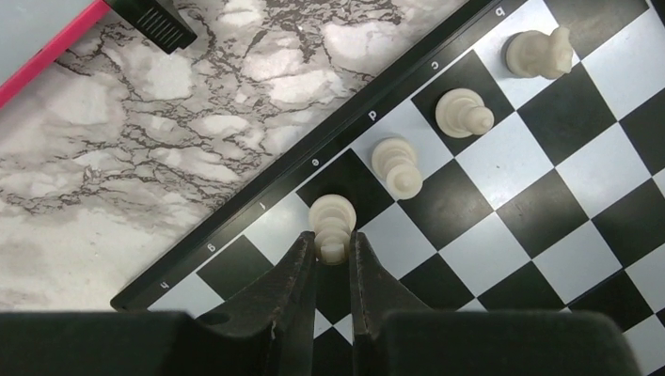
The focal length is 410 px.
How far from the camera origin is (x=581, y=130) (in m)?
0.167

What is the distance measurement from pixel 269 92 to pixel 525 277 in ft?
0.483

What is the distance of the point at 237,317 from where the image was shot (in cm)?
7.4

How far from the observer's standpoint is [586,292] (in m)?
0.189

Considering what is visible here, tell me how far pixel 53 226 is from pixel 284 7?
0.157m

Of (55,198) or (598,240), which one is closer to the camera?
(598,240)

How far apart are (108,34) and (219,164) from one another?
0.072m

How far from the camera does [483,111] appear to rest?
13.7cm

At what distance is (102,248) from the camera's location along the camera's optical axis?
212 millimetres

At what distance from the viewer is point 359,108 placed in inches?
6.65

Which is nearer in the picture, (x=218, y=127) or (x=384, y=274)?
(x=384, y=274)

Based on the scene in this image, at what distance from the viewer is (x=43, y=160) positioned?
7.85 inches

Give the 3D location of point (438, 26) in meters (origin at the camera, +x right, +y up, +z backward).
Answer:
(0.042, 0.064, -0.160)

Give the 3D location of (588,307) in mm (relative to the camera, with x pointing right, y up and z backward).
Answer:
(125, -59, -191)

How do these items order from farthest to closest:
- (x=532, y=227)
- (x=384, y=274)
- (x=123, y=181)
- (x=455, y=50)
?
(x=123, y=181) > (x=532, y=227) > (x=455, y=50) > (x=384, y=274)

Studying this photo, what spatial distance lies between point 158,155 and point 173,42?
6.0 centimetres

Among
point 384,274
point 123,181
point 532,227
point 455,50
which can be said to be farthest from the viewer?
point 123,181

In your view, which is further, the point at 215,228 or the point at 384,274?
the point at 215,228

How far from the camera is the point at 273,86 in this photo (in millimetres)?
184

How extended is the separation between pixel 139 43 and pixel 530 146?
0.175m

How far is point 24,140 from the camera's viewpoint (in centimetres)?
19.7

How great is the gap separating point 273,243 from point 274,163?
0.038 meters

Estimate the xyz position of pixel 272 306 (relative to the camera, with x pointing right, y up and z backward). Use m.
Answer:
(-0.012, -0.023, -0.081)
